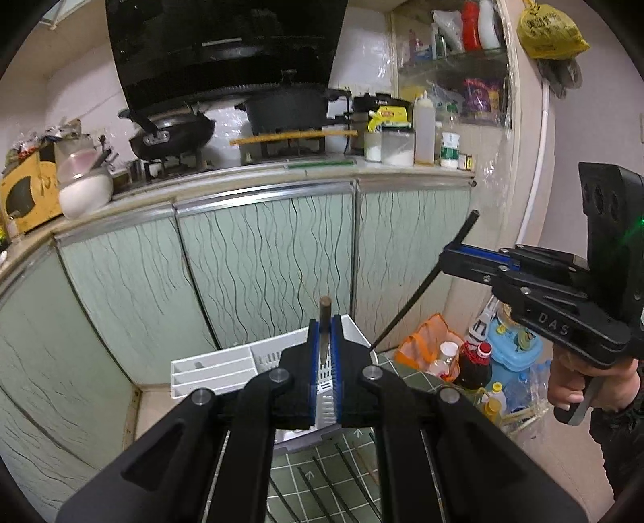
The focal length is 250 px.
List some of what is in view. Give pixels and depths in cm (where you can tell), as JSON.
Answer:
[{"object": "pot", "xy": [286, 109], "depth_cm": 65.1}, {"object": "white utensil holder", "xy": [226, 368], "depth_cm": 24.9}, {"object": "brown wooden chopstick", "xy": [324, 318]}, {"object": "wok", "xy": [173, 137], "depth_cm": 56.2}, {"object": "black chopstick", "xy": [423, 282]}]

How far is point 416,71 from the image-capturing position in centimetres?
80.1

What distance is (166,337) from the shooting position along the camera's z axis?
655mm

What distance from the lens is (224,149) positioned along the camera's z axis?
0.954 metres

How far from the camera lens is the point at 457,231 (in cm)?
75.5

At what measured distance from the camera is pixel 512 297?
0.110 metres

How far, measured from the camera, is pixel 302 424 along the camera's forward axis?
0.211ft

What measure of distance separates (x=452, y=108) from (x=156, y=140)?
92.3cm

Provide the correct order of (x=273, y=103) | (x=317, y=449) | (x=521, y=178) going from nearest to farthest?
(x=317, y=449) < (x=521, y=178) < (x=273, y=103)

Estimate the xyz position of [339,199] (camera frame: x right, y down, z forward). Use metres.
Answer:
(0.045, -0.170, 0.605)

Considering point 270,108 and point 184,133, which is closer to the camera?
point 184,133

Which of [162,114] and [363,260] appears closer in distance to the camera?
[363,260]

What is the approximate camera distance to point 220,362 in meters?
0.257

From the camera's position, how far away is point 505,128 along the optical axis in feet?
1.588

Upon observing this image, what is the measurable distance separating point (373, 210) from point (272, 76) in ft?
2.415

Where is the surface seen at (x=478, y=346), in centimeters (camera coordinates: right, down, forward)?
(49.1, 24.7, 63.2)

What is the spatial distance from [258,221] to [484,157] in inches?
27.94

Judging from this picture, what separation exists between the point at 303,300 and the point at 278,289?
3.37 inches
